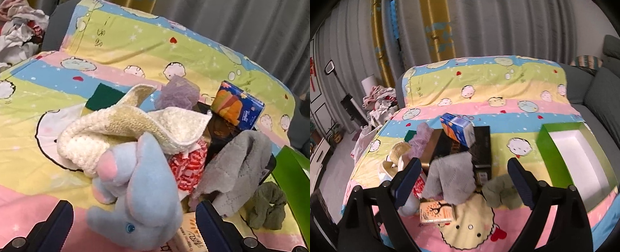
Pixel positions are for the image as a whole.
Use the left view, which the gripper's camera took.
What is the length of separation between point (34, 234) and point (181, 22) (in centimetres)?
110.9

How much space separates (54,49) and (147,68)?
322mm

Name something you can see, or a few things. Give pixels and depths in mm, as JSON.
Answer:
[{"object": "cream knit towel", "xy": [137, 127], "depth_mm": 163}, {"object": "blue plush elephant", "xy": [140, 203], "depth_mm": 127}, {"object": "green cloth", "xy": [267, 206], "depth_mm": 248}, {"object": "grey cloth", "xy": [236, 168], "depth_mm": 189}, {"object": "purple scrunchie", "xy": [178, 93], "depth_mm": 245}, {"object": "red-white packet", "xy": [187, 168], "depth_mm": 187}]

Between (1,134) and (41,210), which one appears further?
(1,134)

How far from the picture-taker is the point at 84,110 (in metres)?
0.289

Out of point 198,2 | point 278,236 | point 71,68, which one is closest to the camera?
point 278,236

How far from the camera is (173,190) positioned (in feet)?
0.491

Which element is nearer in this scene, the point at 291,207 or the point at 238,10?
the point at 291,207

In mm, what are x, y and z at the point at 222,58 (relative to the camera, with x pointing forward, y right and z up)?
(673, 252, 254)

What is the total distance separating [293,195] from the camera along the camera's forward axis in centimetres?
32.8

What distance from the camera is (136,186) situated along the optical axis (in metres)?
0.132

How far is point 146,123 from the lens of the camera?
160 millimetres

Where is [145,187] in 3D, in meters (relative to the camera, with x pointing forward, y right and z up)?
(0.136, -0.007, -0.044)

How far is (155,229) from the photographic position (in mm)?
141

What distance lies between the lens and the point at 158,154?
0.508 ft

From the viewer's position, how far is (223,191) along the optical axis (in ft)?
0.587

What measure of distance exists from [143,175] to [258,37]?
1.272m

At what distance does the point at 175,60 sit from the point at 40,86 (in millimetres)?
438
